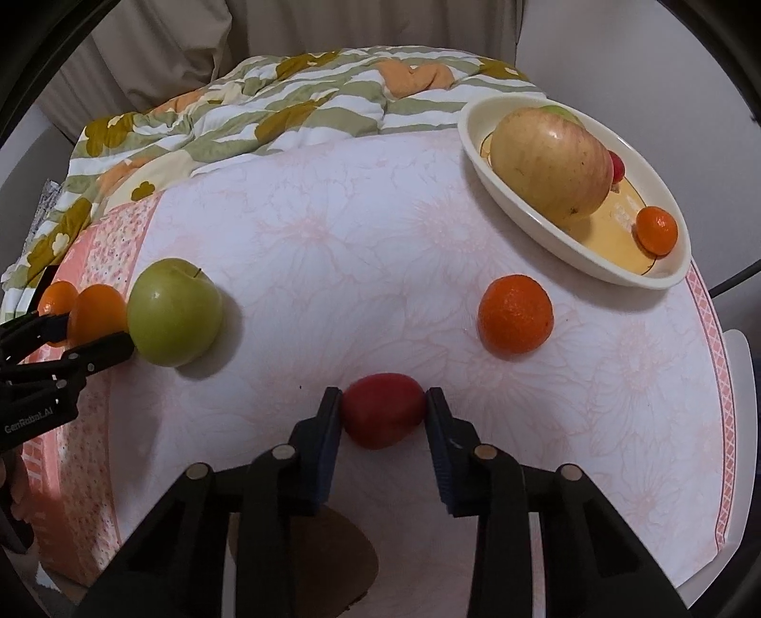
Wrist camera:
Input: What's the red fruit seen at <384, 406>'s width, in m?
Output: Something like 0.034 metres.
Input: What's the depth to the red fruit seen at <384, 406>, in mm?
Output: Its depth is about 105 millimetres.
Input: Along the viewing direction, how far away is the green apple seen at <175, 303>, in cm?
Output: I'd say 10.4 centimetres.
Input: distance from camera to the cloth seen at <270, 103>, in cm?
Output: Around 55.8 centimetres.
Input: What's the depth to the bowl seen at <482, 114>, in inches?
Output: The depth is 6.7 inches.
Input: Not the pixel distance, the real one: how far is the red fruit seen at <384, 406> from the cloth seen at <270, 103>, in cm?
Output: Estimated: 80.9 centimetres.
